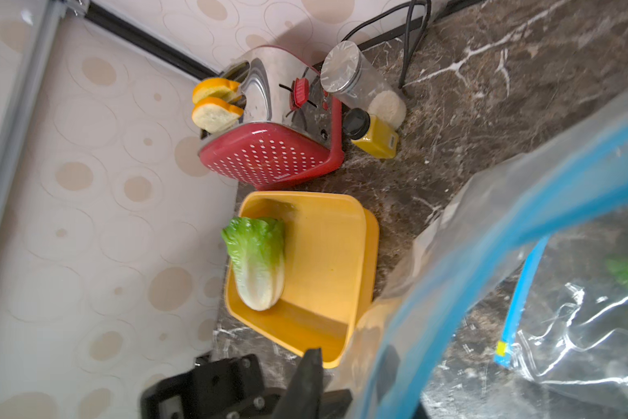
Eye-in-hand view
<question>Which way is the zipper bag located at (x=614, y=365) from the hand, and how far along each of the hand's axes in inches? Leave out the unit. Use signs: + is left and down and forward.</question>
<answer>[-9.3, 5.5, 3.9]</answer>
